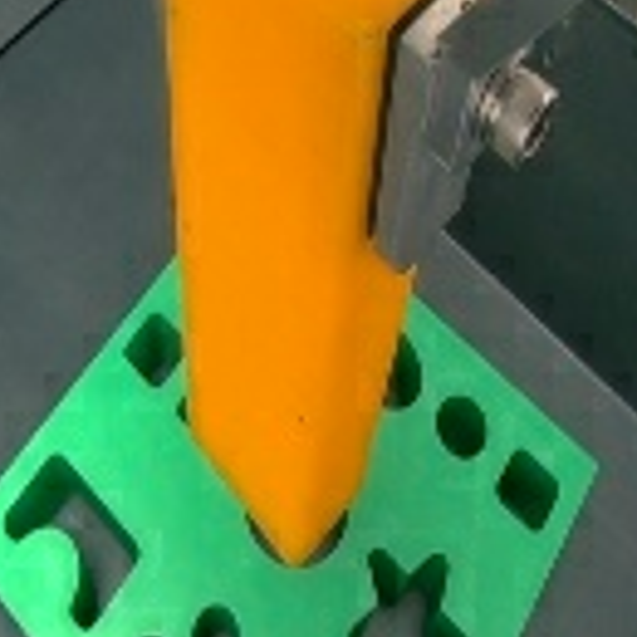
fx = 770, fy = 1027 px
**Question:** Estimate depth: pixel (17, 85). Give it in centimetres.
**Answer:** 52.6 centimetres

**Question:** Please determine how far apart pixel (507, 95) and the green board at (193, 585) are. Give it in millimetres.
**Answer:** 299 millimetres

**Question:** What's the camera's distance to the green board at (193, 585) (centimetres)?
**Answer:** 36.8 centimetres

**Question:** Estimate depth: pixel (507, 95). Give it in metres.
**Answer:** 0.107 metres

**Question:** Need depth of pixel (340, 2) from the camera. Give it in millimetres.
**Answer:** 113 millimetres

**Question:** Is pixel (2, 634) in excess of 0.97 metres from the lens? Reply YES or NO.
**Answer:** NO

